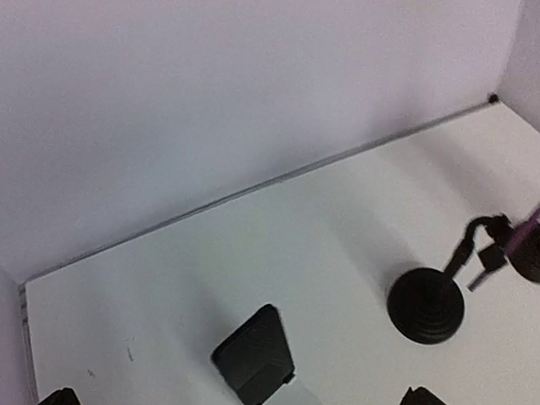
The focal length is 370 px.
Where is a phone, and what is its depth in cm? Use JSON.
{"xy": [252, 353], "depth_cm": 31.7}
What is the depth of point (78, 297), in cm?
53.5
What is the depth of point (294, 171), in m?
0.670
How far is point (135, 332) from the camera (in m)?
0.493
